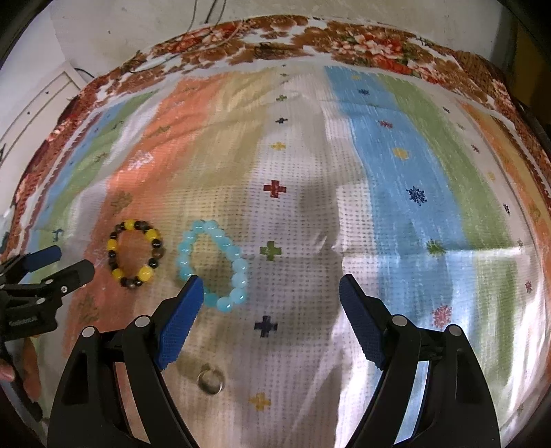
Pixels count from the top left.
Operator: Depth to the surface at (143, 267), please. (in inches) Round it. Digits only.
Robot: 6
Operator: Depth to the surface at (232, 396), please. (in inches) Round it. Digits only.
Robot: 4
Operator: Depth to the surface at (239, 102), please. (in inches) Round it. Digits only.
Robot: 11
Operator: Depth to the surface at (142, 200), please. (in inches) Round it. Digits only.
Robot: 8
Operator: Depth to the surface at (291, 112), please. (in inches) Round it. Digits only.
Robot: 10
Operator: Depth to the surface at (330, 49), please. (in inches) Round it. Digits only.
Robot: 16
